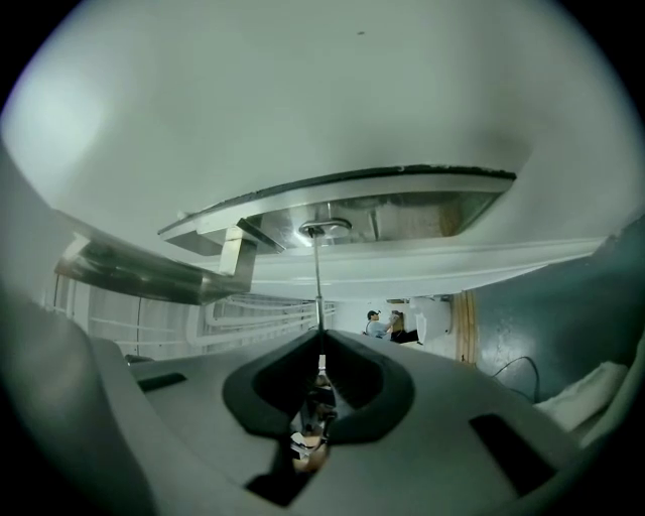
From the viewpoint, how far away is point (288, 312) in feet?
8.866

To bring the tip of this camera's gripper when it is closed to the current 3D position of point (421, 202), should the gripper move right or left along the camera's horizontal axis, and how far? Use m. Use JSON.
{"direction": "right", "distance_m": 0.063}

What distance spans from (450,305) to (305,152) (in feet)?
7.722

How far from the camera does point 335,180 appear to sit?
0.074m

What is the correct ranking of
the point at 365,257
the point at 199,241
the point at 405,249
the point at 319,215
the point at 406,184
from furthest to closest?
1. the point at 365,257
2. the point at 405,249
3. the point at 199,241
4. the point at 319,215
5. the point at 406,184

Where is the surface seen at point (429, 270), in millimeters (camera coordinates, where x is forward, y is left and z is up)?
(218, -173, -23)

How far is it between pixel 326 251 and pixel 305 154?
0.488ft

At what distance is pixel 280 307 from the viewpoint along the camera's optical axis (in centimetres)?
238.9

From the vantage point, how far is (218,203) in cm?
9.2

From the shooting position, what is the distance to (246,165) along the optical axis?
65mm

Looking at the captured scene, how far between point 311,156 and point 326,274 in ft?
0.690

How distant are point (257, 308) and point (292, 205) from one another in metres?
2.082

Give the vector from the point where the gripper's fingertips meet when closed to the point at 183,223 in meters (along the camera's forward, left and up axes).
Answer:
(0.002, 0.120, 0.083)

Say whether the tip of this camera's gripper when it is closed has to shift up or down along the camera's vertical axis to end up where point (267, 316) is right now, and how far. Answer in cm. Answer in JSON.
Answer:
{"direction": "down", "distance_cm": 83.7}

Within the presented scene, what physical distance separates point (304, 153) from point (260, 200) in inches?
1.57

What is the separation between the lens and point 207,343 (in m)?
1.077

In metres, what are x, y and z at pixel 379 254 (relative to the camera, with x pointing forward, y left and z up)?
(0.199, -0.076, 0.003)

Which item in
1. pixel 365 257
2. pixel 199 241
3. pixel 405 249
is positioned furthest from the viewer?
pixel 365 257

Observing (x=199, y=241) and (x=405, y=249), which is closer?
(x=199, y=241)

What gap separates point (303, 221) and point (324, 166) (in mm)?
37

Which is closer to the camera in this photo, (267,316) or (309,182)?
(309,182)

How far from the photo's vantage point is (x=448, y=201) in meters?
0.070

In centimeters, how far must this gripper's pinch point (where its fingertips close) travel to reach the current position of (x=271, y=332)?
248.7

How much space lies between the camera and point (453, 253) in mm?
179

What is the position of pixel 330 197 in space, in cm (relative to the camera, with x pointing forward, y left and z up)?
(7.6, -0.3, 3.1)

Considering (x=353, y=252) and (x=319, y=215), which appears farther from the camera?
(x=353, y=252)

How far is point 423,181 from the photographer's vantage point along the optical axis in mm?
64
